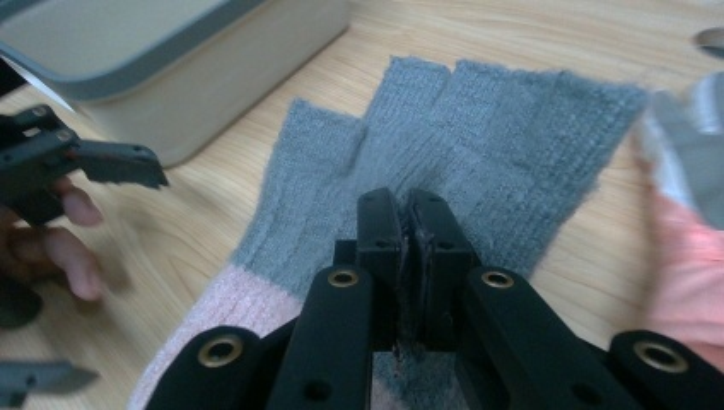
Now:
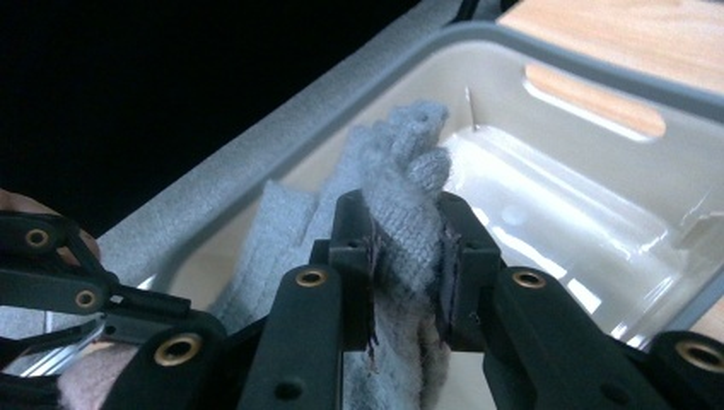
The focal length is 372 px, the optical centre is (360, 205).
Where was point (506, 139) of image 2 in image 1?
out of view
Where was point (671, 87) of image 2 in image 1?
out of view
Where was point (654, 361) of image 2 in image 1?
on the gripper
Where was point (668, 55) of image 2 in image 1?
out of view
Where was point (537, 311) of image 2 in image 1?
on the gripper
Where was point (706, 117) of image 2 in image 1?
out of view
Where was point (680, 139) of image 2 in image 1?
out of view
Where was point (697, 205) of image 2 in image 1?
out of view
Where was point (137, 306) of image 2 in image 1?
moved
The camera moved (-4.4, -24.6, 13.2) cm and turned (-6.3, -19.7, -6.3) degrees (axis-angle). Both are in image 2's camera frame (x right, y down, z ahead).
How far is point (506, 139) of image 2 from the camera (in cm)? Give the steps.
Match in image 1: out of view, so can't triangulate
Depth by eye ≈ 27.8 cm
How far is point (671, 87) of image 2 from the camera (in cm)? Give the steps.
Match in image 1: out of view, so can't triangulate
Depth by eye ≈ 16.1 cm
